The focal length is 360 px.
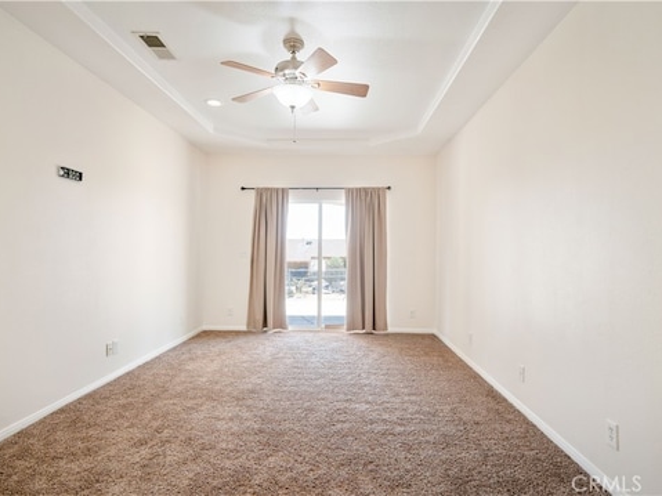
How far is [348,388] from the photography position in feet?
10.3

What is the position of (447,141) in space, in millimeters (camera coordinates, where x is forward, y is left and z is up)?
(4656, -1524, 1389)

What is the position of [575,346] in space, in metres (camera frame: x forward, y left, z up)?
(2.02, -1.41, -0.56)

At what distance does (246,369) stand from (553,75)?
139 inches

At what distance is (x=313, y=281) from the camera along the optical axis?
554 centimetres

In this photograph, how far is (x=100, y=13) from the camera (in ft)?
7.65

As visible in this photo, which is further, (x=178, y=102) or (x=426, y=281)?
(x=426, y=281)

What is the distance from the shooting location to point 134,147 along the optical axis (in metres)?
3.67

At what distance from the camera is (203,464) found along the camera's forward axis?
2022 millimetres

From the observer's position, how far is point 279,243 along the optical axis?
5341mm

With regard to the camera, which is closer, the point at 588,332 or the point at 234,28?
the point at 588,332

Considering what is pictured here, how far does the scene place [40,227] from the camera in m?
2.57

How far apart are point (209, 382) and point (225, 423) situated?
0.88 m

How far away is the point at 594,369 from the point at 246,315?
4420 mm

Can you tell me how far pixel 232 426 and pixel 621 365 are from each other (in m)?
2.29

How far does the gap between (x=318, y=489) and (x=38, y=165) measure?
107 inches

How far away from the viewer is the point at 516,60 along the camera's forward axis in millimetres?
2600

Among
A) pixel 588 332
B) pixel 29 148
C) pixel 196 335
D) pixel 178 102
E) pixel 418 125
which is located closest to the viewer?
pixel 588 332

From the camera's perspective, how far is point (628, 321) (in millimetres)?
1629

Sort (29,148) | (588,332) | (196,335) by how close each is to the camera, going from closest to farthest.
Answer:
(588,332), (29,148), (196,335)

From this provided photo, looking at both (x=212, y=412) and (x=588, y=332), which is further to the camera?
(x=212, y=412)

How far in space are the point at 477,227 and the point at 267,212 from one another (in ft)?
9.80

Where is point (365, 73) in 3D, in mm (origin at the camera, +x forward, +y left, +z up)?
(3077, -301, 1490)
